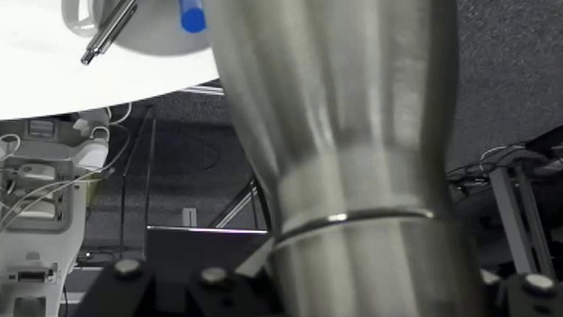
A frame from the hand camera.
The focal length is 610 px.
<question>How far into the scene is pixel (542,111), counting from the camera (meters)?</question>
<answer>Depth: 2.704 m.</answer>
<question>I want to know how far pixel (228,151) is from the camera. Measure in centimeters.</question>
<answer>Approximately 332.2 cm.</answer>
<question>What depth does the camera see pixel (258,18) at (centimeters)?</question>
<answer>Approximately 13.1 cm.</answer>
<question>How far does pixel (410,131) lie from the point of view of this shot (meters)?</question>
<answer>Somewhere near 0.127 m.</answer>
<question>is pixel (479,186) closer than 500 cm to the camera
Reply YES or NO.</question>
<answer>YES</answer>
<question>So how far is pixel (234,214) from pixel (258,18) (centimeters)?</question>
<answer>My estimate is 397.1 cm.</answer>
